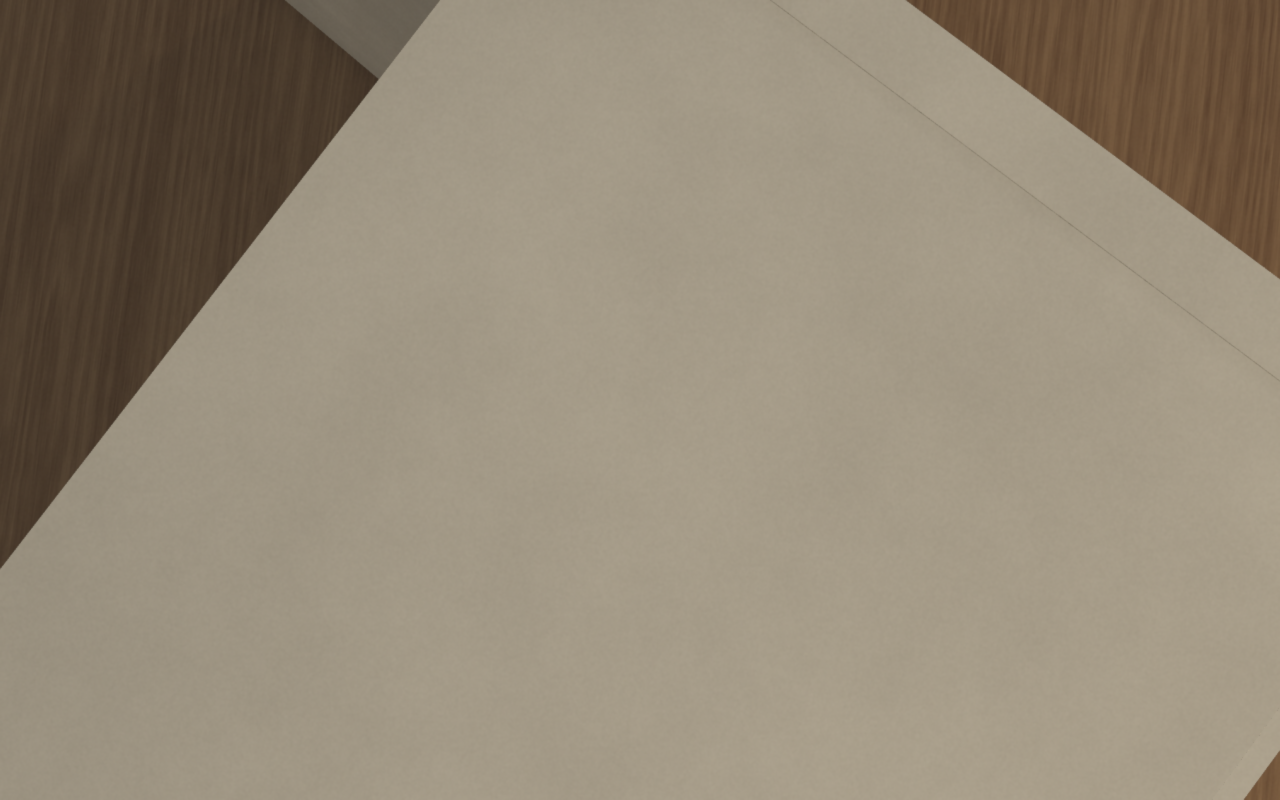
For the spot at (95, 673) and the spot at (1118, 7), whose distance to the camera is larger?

My answer is the spot at (1118, 7).

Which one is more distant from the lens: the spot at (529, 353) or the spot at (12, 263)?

Farther: the spot at (12, 263)

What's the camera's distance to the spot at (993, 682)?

Roughly 20.1 centimetres from the viewpoint.

